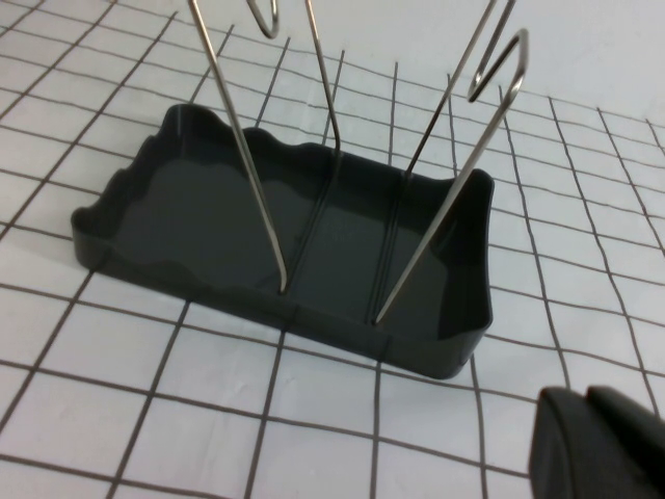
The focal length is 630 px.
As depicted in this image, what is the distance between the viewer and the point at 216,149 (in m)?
0.408

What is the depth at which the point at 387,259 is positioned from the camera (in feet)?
1.215

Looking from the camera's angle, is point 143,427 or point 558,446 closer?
point 558,446

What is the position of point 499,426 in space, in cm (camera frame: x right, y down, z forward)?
(8.0, 7.8, 30.2)

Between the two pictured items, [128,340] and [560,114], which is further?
[560,114]

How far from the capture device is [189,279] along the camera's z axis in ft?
0.995

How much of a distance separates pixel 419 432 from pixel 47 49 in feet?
1.226

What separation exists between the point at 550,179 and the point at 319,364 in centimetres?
27.0

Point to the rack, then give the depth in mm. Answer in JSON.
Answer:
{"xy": [207, 225], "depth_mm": 356}

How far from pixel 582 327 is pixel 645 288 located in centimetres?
7.4

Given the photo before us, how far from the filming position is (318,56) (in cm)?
52.9

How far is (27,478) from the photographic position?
0.235 m

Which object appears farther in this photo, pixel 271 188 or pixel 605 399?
pixel 271 188

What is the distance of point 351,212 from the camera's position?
394mm

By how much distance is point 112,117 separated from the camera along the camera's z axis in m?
0.413

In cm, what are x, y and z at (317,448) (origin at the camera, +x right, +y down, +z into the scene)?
(-0.6, 7.9, 27.1)

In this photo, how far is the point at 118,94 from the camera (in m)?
0.434

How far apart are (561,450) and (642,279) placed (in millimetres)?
360
